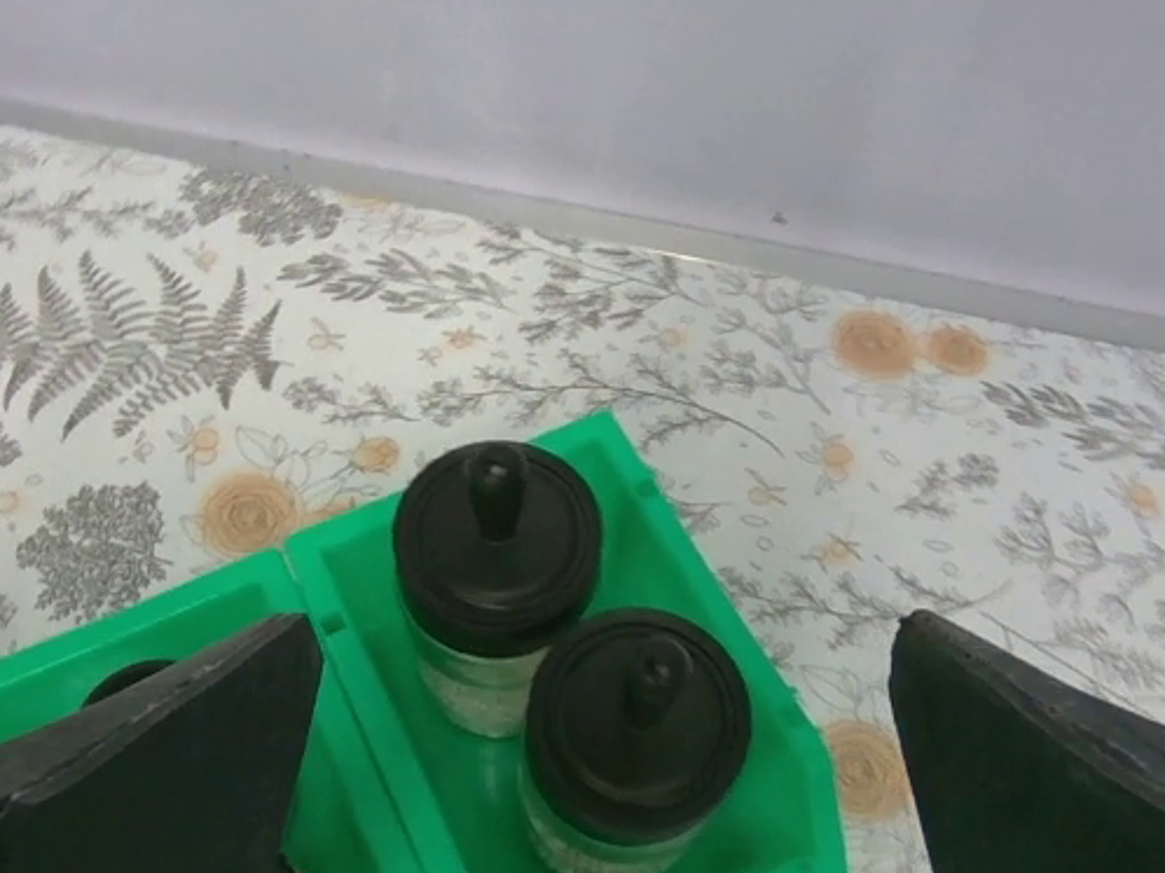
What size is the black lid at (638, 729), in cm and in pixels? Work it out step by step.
Physical span ≈ 6.3 cm
Opposite edges: (638, 609), (638, 843)
Span in the image = 843 - 609 = 234 px
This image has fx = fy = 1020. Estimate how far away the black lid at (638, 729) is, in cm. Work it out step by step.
Distance = focal length × physical span / span in the image = 1020 × 6.3 / 234 = 27.5 cm
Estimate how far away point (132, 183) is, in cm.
49.1
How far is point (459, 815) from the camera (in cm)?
36.1
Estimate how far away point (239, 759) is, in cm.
11.9
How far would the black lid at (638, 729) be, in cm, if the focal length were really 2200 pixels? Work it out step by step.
Distance = focal length × physical span / span in the image = 2200 × 6.3 / 234 = 59.2 cm
